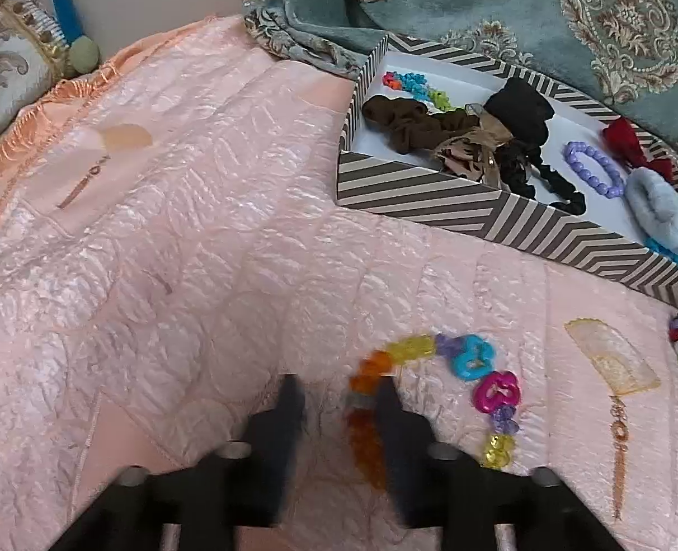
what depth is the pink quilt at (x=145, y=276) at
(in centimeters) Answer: 13.5 cm.
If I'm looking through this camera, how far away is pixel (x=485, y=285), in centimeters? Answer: 15.7 cm.
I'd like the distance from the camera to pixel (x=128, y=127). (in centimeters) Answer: 23.6 cm.
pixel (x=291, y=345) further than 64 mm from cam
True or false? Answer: True.
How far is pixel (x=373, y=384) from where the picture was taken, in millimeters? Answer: 123 mm.
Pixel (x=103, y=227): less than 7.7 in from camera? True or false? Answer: True.
